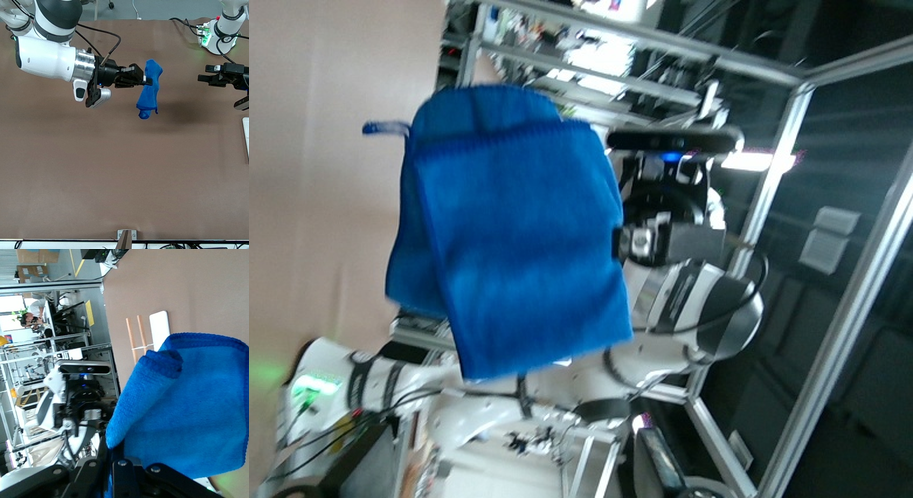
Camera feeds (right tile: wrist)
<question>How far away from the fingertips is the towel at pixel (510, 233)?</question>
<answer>12.8 centimeters.</answer>
